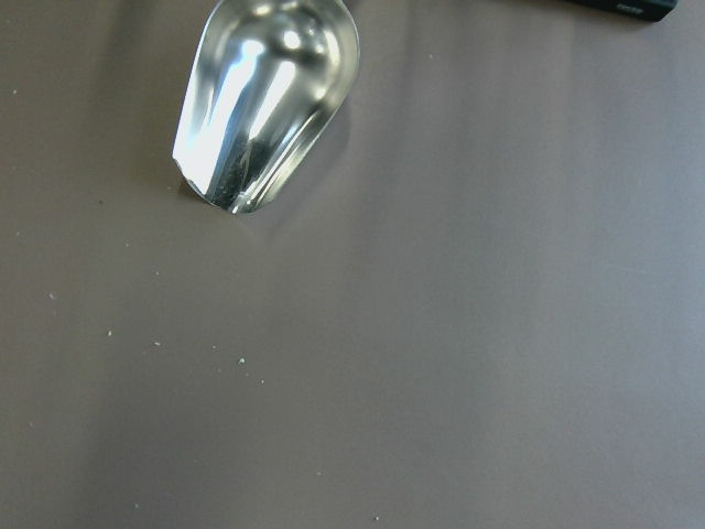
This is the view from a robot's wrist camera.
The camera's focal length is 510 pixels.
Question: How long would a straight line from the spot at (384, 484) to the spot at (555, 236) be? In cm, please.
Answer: 19

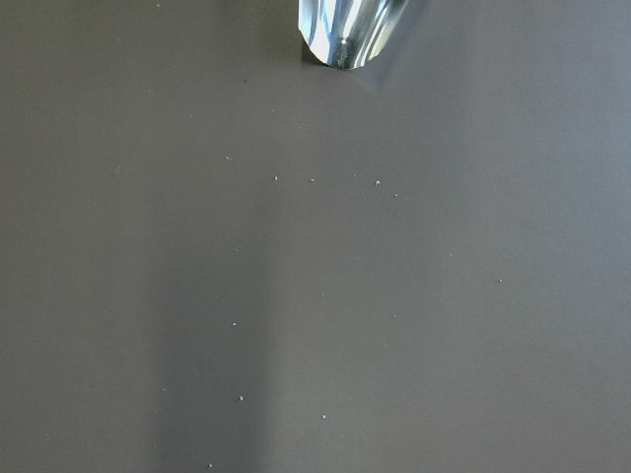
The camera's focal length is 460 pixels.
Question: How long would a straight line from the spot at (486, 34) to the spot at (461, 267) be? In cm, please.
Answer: 18

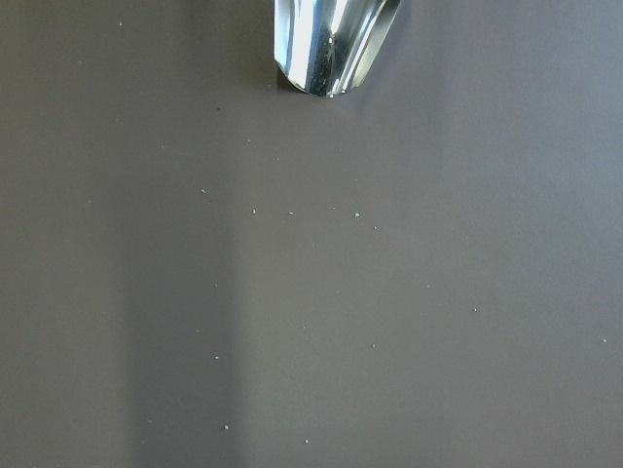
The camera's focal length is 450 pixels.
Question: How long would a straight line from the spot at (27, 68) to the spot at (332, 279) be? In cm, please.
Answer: 29

